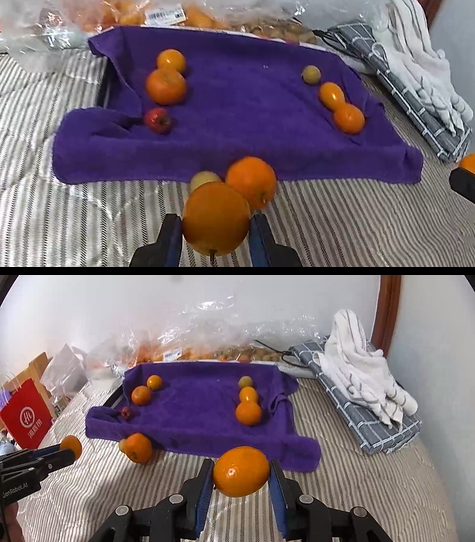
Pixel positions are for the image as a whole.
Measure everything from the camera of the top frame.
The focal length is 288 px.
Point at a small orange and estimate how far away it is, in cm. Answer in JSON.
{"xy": [171, 60], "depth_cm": 30.7}
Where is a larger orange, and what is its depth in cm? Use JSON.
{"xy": [166, 86], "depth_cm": 27.2}
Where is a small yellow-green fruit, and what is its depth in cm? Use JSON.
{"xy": [310, 74], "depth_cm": 36.6}
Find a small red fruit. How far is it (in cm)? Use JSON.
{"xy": [157, 121], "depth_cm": 25.0}
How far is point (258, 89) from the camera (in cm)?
34.3
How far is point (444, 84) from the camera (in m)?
0.36
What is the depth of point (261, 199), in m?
0.21
